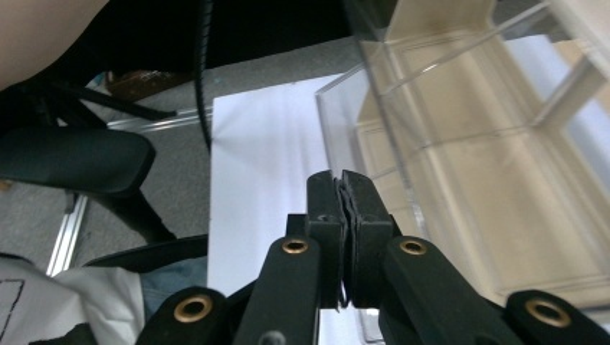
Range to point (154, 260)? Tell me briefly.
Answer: Relative to the camera, point (154, 260) sits at a depth of 57 cm.
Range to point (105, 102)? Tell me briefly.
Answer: Relative to the camera, point (105, 102) sits at a depth of 122 cm.
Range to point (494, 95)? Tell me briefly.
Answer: Relative to the camera, point (494, 95) sits at a depth of 25 cm.
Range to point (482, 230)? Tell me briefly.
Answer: Relative to the camera, point (482, 230) sits at a depth of 21 cm.
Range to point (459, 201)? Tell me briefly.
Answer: Relative to the camera, point (459, 201) sits at a depth of 22 cm.
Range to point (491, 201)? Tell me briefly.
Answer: Relative to the camera, point (491, 201) sits at a depth of 22 cm.
